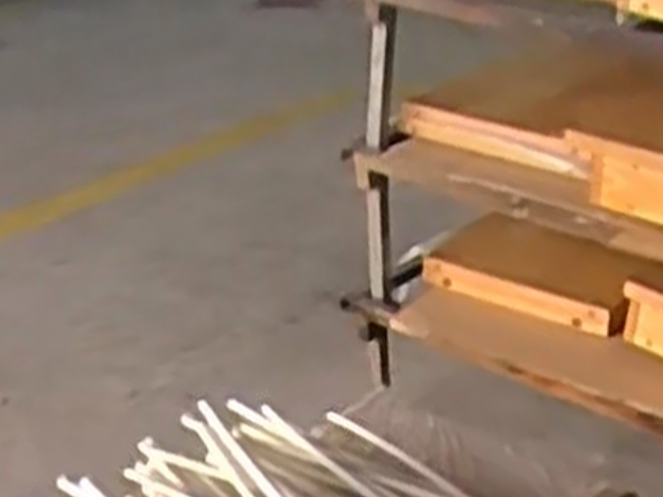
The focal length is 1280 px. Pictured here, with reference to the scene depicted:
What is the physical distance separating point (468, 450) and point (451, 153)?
106.3 cm

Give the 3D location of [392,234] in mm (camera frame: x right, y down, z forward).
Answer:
(111, -26, 2323)

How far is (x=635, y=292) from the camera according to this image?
6.771ft

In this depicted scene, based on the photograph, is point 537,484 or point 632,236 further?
point 632,236

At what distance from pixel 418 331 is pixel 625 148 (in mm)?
608

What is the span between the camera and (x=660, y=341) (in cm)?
206.2

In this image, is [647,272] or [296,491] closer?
[296,491]

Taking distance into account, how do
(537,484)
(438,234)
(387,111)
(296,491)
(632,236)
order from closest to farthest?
(296,491) < (537,484) < (632,236) < (387,111) < (438,234)

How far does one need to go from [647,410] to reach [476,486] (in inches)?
40.15

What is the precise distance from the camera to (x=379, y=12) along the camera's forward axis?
1.93 metres

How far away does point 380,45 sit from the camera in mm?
1996

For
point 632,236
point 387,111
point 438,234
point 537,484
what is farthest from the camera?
point 438,234

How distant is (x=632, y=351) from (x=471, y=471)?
1.03m

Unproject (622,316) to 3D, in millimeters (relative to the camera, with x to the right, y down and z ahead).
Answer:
(482, 113, 2098)

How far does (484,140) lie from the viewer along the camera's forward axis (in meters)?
2.12

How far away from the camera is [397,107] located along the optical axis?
86.02 inches

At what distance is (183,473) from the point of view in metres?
0.93

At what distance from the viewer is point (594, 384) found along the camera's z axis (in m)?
2.10

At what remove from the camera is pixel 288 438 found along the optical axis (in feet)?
3.49

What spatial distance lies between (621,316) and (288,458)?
1179 millimetres

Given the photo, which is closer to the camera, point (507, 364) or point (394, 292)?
point (507, 364)

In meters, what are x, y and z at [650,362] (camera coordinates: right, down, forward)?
(0.524, 0.188, 2.080)

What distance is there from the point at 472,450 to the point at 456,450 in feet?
0.05
